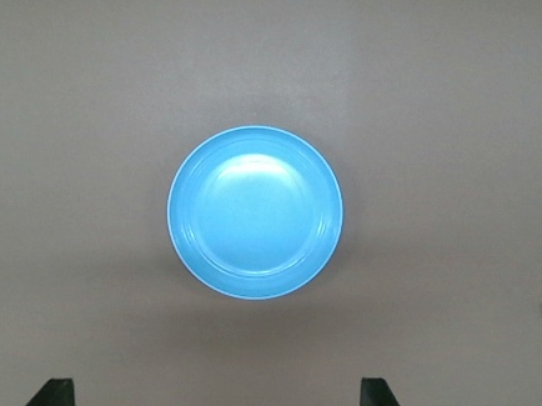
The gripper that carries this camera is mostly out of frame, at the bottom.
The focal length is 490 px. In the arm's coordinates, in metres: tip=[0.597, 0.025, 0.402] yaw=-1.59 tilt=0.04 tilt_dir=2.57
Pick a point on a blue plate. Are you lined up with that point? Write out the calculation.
Blue plate: pixel (256, 212)
Going straight down, the gripper lands at: (248, 217)
Offset right in the picture ~ 0.010 m
Offset up in the picture ~ 0.005 m
Picture right, in the arm's axes = (cos(yaw), sin(yaw)) = (cos(-1.59), sin(-1.59)) = (-0.019, -1.000)
Picture up, in the arm's axes = (-sin(yaw), cos(yaw)) = (1.000, -0.019)
Move = offset right * picture right + offset up * picture up = 0.010 * (-0.019, -1.000) + 0.005 * (1.000, -0.019) = (0.005, -0.010) m
New position = tip + move = (0.597, 0.025) + (0.005, -0.010) = (0.602, 0.015) m
Length of the move = sqrt(0.005**2 + (-0.010)**2) = 0.011 m
Lined up (within 0.02 m)? 0.011 < 0.02, so yes
